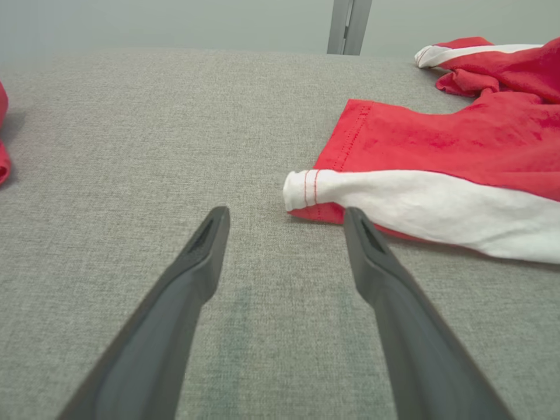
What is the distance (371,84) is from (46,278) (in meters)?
0.294

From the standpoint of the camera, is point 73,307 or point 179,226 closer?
point 73,307

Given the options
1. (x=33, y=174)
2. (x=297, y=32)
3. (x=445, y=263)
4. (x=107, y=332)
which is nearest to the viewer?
(x=107, y=332)

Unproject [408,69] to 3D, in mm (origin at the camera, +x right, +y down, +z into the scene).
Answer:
(146, -160, 314)

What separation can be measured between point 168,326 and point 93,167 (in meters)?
0.161

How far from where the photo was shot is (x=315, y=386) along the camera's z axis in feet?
0.381

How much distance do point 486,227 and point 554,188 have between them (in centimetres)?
4.3

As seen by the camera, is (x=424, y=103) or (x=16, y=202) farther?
(x=424, y=103)

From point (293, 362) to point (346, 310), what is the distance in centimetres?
3.4

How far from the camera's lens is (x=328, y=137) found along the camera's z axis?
0.210m

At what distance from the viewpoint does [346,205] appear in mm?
149

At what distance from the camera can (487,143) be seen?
0.203 m

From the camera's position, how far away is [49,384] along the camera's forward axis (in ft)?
0.365

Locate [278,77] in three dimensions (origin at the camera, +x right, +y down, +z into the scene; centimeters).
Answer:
(-0.1, -13.2, 27.7)

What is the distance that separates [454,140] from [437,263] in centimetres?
10.5

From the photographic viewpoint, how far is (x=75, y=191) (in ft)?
0.555

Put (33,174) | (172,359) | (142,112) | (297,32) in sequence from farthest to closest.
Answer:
(297,32)
(142,112)
(33,174)
(172,359)

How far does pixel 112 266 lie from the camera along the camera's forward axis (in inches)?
5.57

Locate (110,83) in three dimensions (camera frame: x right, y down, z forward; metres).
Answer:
(-0.161, -0.121, 0.261)

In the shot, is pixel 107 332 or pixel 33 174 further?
pixel 33 174

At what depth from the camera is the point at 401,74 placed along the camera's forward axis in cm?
29.8

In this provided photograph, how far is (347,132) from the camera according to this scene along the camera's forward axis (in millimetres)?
199

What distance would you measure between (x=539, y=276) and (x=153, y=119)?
0.268 m
